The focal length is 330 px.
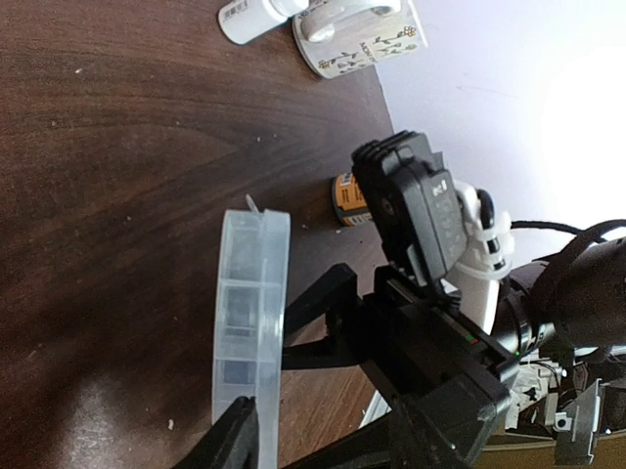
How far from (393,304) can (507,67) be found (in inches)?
24.27

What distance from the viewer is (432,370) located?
4.88 inches

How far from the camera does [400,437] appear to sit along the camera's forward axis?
0.252 ft

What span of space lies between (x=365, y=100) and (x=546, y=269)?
0.392 metres

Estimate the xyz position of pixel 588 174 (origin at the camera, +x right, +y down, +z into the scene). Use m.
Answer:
(0.549, -0.145, 0.515)

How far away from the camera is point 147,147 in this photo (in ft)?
0.445

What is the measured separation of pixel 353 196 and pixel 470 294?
0.175 metres

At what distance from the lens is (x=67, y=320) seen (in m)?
0.093

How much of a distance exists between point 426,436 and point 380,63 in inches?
27.94

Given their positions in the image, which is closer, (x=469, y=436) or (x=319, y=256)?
(x=469, y=436)

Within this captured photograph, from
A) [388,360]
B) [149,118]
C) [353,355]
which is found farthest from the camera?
[353,355]

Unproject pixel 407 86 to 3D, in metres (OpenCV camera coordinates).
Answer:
(0.179, -0.331, 0.618)

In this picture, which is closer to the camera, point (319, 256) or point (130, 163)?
point (130, 163)

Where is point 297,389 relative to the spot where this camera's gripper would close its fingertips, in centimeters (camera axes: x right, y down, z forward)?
(-1.8, 4.7, 12.0)

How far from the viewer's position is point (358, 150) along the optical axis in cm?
11.9

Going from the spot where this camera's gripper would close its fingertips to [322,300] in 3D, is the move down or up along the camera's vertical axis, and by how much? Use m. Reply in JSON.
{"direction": "up", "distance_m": 0.023}

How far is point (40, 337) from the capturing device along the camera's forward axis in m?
0.083

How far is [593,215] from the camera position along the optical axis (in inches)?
20.93

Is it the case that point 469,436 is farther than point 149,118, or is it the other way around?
point 149,118

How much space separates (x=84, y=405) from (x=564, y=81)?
796 mm

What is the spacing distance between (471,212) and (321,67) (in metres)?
0.259

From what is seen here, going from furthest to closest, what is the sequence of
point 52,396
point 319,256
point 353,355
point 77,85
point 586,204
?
point 586,204 > point 319,256 > point 353,355 > point 77,85 > point 52,396

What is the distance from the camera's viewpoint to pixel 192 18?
0.165 m

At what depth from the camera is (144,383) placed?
11.7cm

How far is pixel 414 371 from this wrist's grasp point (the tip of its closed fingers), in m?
0.062

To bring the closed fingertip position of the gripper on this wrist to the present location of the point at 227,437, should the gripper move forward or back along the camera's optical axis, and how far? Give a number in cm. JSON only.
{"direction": "back", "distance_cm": 2.5}

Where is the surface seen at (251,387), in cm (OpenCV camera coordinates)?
(-2.3, 4.7, 10.1)
